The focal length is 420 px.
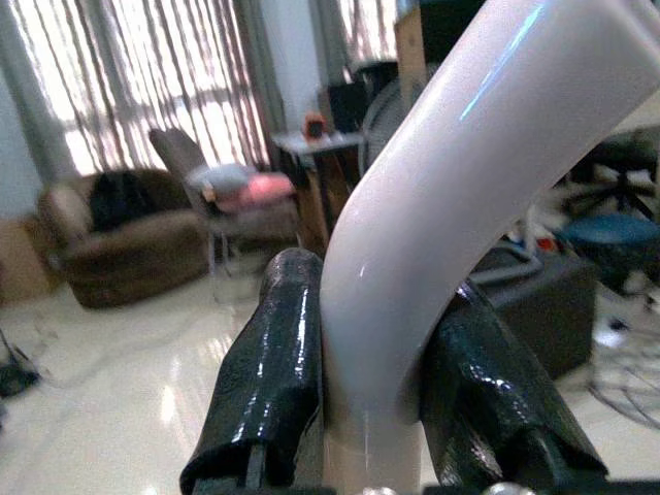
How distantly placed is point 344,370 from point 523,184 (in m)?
0.041

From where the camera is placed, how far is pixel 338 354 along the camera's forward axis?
0.234ft

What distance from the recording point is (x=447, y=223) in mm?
61

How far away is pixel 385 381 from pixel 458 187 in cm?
3.4

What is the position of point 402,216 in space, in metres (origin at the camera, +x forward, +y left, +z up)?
(0.063, -0.011, 0.004)

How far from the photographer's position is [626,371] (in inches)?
39.93

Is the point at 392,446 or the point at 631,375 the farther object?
the point at 631,375

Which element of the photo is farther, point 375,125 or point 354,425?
point 375,125

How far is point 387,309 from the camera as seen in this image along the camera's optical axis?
6.6 cm

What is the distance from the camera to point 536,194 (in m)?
0.064

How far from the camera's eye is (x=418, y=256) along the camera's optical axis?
0.062 meters

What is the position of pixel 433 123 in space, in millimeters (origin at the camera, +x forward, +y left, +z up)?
(63, -15, 18)

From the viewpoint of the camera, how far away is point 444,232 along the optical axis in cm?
6.1

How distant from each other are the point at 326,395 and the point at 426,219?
37 millimetres

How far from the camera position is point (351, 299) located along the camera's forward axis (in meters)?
0.067
